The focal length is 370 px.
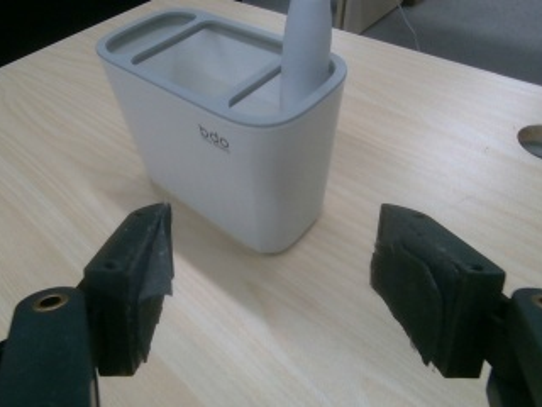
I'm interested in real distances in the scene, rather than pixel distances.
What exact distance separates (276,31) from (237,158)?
345 millimetres

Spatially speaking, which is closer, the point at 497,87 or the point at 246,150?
the point at 246,150

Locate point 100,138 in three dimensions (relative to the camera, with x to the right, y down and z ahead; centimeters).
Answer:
(-16.1, -6.2, 33.3)

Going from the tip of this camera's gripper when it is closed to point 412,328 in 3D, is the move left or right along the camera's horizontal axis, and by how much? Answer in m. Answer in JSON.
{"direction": "right", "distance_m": 0.032}

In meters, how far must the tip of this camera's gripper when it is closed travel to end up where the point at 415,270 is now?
0.045

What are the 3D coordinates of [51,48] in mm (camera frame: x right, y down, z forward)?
(-286, -202, 453)

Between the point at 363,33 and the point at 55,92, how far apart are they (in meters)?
1.695

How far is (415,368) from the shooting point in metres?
0.208

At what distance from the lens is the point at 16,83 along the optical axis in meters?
0.399

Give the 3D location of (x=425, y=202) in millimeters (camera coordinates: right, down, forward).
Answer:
(114, -1, 283)

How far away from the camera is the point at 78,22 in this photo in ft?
2.278

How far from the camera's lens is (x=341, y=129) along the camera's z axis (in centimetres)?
33.6

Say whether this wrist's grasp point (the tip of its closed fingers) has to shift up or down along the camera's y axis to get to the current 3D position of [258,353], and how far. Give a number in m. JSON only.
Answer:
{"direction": "down", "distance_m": 0.078}

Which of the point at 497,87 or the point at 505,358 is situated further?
the point at 497,87

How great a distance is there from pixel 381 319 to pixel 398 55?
1.027 feet

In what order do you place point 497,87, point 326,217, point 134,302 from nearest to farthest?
point 134,302 < point 326,217 < point 497,87

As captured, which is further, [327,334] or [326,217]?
[326,217]

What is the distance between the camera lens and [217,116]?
169mm

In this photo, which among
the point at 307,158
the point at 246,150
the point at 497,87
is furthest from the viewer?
the point at 497,87

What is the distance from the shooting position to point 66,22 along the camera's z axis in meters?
0.676

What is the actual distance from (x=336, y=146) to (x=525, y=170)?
0.146 m

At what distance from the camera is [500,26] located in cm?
179.2

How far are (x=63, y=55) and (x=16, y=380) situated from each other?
0.503m

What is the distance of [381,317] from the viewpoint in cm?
22.6

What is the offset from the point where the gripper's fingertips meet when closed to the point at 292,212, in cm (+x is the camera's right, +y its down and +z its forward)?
(1.3, -0.3, 11.3)

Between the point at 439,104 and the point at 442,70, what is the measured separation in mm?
62

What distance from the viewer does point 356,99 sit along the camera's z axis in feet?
1.202
